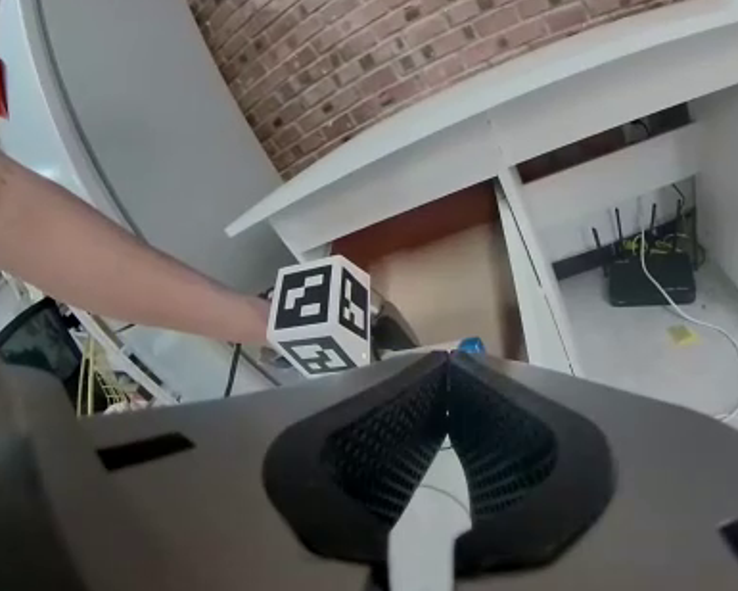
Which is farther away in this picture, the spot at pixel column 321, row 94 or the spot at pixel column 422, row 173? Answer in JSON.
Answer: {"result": "spot at pixel column 321, row 94"}
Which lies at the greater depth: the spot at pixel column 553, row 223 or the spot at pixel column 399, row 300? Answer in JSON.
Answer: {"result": "spot at pixel column 553, row 223"}
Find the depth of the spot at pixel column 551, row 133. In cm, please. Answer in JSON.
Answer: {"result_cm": 21.1}
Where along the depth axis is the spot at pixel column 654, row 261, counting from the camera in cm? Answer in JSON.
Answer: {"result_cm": 61.5}
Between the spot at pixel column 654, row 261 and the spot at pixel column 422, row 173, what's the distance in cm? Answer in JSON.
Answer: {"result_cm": 86.4}
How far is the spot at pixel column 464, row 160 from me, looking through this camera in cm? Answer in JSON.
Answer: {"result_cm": 25.9}
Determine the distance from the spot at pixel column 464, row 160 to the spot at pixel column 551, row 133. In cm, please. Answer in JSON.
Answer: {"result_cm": 9.2}
